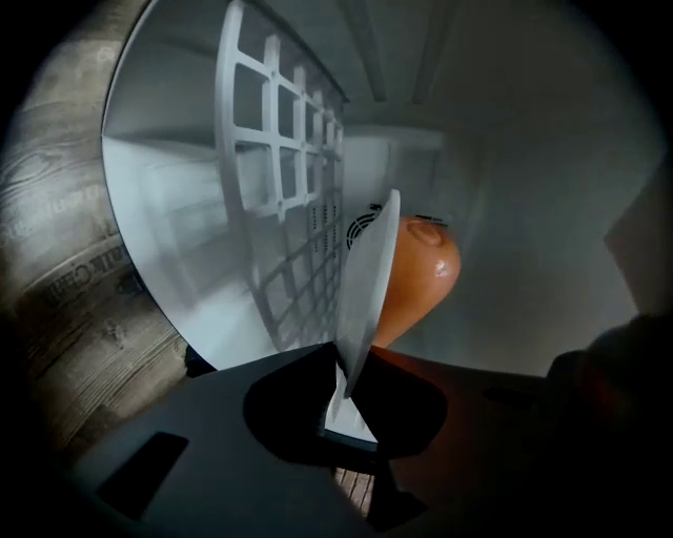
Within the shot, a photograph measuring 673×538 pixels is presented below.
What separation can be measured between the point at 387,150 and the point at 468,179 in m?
0.113

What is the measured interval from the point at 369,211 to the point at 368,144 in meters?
0.091

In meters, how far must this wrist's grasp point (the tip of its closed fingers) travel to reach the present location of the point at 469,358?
0.212

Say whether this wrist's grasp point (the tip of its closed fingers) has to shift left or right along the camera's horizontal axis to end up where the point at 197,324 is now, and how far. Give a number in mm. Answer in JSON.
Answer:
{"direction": "left", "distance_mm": 223}

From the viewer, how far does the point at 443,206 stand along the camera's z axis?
183 mm

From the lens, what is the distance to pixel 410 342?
0.908ft

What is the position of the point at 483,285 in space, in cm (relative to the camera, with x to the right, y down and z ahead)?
(20.9, 2.5, 17.9)

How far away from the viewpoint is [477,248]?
0.185m

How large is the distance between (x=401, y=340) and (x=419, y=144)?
324 millimetres

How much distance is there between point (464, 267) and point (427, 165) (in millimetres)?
161

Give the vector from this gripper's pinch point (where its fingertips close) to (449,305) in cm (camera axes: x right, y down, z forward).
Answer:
(18.9, 1.3, 13.1)

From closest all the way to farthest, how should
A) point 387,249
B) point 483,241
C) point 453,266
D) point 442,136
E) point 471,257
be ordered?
point 387,249 → point 453,266 → point 442,136 → point 483,241 → point 471,257

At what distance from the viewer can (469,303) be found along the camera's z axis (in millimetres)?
202

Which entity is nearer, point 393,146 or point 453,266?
point 453,266

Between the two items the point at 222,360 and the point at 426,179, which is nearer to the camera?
the point at 426,179

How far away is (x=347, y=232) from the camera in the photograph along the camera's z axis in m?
0.239

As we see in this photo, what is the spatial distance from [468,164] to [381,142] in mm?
117

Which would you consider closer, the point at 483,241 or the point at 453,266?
the point at 453,266

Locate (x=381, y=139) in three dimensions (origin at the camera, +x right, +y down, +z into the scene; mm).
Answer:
(56, -165, 166)

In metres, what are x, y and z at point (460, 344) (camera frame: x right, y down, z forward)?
(0.195, 0.122, 0.201)

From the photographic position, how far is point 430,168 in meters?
0.166

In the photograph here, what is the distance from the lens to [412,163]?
17.0 cm

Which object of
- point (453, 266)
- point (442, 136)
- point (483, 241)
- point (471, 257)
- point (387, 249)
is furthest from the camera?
point (471, 257)

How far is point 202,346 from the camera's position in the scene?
0.199 metres

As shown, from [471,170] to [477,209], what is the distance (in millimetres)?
53

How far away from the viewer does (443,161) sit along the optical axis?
15.7cm

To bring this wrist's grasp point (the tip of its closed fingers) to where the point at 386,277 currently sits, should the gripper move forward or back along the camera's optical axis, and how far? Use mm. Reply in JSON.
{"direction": "back", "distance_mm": 45}
